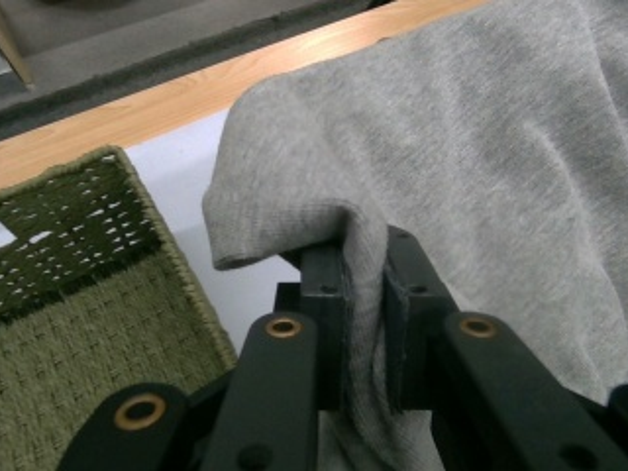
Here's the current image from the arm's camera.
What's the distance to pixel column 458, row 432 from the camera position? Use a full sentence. The distance between the lens and pixel column 458, row 432 is 67 millimetres.
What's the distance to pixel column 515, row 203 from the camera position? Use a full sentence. The distance between the lens and pixel column 515, row 203 is 139 millimetres.
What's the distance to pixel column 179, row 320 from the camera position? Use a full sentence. The distance between the lens and pixel column 179, row 320 is 332 millimetres.
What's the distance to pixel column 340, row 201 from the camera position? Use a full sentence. The distance between the lens and pixel column 340, row 201 is 87 millimetres.
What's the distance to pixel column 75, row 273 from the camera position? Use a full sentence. The distance between the lens and pixel column 75, row 273 is 341 millimetres.
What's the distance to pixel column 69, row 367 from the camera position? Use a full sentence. The distance between the lens and pixel column 69, row 367 is 310 millimetres.
